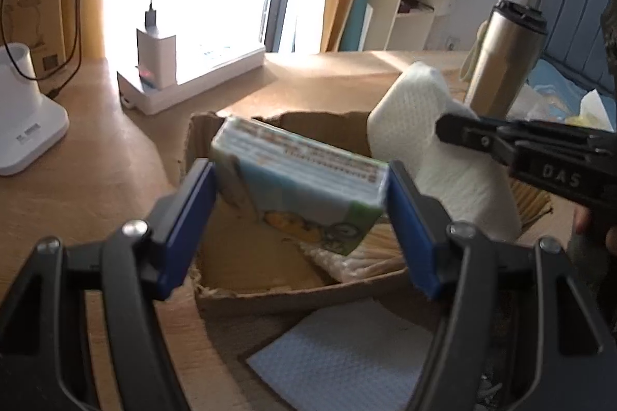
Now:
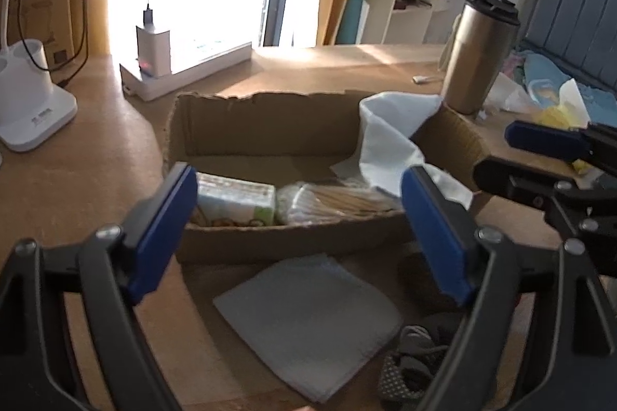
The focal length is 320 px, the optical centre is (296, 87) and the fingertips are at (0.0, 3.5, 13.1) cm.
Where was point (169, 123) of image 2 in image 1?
[183, 146]
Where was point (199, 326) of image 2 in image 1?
[231, 387]
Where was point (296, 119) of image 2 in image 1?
[329, 140]
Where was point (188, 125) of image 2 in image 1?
[203, 148]
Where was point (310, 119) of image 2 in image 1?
[344, 140]
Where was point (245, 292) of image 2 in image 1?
[280, 347]
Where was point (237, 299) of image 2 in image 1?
[272, 356]
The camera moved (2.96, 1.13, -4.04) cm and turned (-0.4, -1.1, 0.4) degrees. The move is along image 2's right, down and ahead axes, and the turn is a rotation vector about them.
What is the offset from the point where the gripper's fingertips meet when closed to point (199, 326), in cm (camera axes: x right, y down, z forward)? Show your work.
Same point in image 1: (231, 387)
Lens distortion: too large to triangulate
Estimated depth ≈ 15.5 cm
Right of the camera ≈ -6.3 cm
Down from the camera ≈ 15.4 cm
From the fingertips = (right, down, depth) - fingertips = (-6.3, 15.4, 15.5) - (0.0, 3.5, 13.1) = (-6.3, 11.9, 2.4) cm
Would closing now pinch that exact spot? no
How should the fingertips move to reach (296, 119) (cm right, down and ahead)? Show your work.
Same point in image 1: (329, 140)
Lens distortion: small
Without the rotation = (329, 140) rotated by (0.4, 1.1, -0.4) degrees = (336, 138)
Disparity in x = 336 - 296 = 40 px
Pixels from centre = 336 - 296 = 40 px
Depth = (focal length × move right - pixels from centre × move ahead) / disparity = (320 × 2.96 - 40 × (-4.04)) / 40 = (947.2 - (-161.6)) / 40 = 1108.8 / 40 = 27.7 cm
Right of the camera = (x - centre x) × depth / focal length = (296 - 296) × 27.7 / 320 = 0.0 cm
Down from the camera = (y - centre y) × depth / focal length = (119 - 87) × 27.7 / 320 = 2.8 cm
From the fingertips = (right, down, depth) - fingertips = (0.0, 2.8, 27.7) - (0.0, 3.5, 13.1) = (0.0, -0.7, 14.6) cm
Would closing now pinch that exact spot? no
